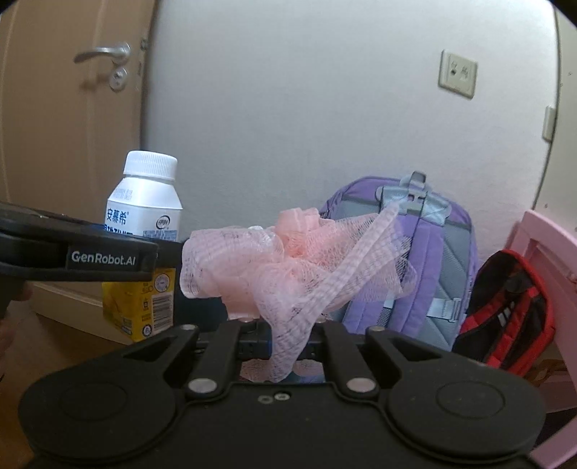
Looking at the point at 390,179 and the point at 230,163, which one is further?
the point at 230,163

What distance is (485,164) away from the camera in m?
0.429

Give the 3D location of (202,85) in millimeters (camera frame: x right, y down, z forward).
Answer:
(-191, -367, 516)

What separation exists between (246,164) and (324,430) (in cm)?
59.2

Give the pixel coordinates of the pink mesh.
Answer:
[288,260]

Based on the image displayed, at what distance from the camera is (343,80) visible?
44.8cm

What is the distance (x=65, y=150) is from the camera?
20.01 inches

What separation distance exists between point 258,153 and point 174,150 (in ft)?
0.753

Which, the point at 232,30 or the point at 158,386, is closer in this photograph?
the point at 158,386

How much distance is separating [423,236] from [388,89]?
0.959 ft

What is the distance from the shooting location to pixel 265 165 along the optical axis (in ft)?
1.882

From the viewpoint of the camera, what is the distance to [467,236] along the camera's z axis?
0.418m

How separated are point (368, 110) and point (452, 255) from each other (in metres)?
0.320

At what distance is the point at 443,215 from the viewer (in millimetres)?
421

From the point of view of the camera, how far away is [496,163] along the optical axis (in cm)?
41.9

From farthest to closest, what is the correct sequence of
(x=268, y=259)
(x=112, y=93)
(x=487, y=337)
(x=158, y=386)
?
(x=112, y=93)
(x=487, y=337)
(x=268, y=259)
(x=158, y=386)

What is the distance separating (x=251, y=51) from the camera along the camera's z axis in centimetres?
45.8

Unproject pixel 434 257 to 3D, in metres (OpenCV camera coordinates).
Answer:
(0.256, 0.021, 0.409)
